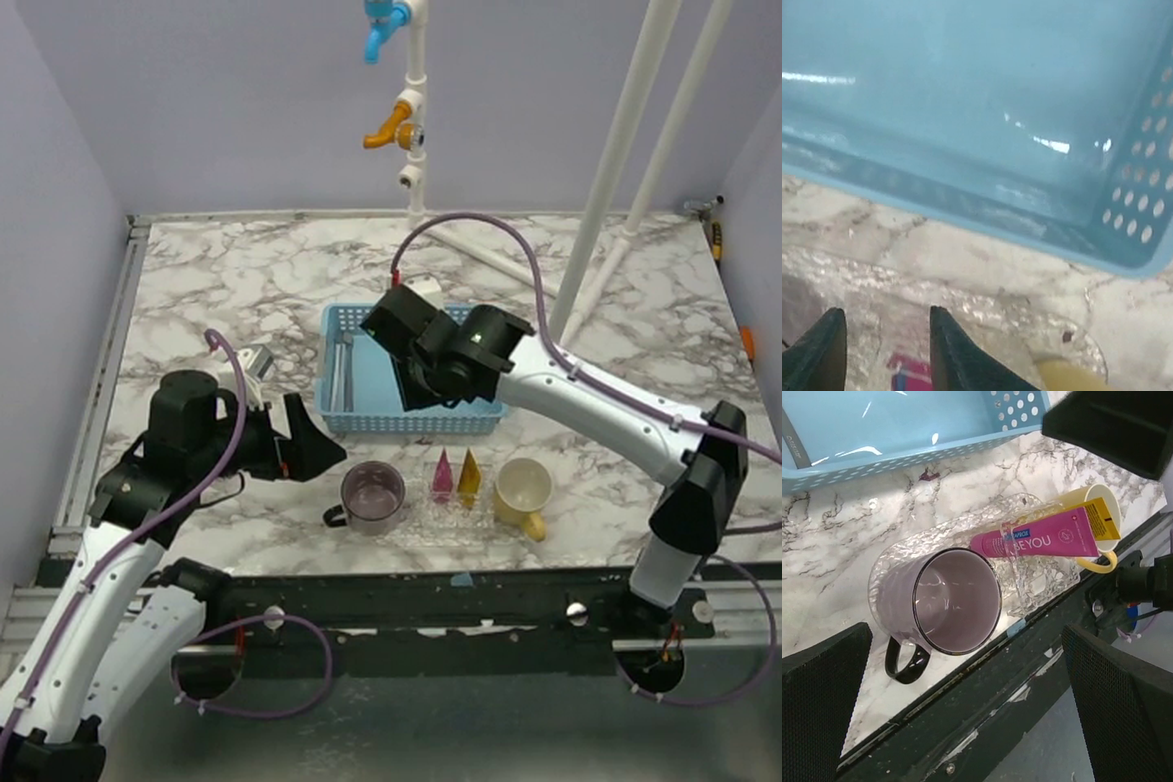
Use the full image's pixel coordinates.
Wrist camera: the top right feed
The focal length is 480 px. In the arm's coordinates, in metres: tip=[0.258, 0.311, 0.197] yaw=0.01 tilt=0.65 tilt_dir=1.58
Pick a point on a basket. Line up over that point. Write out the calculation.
Basket: pixel (1001, 94)
Going straight down, the gripper lands at: (901, 227)
Error right in the image ≈ 0.065 m
Error up in the image ≈ 0.083 m
Image right, in the arm's axes = (cos(yaw), sin(yaw)) = (cos(0.01), sin(0.01)) = (1.000, 0.010)
Image up, in the arm's axes = (-sin(yaw), cos(yaw)) = (-0.010, 1.000)
Move = error right × image right + error up × image up = 0.065 × (1.000, 0.010) + 0.083 × (-0.010, 1.000) = (0.064, 0.084) m
Target = tip + move = (0.258, 0.311) + (0.064, 0.084) = (0.322, 0.395) m
Distance to move = √(0.064² + 0.084²) = 0.106 m
Lined up to begin with (within 0.02 m)? 0.106 ≥ 0.02, so no
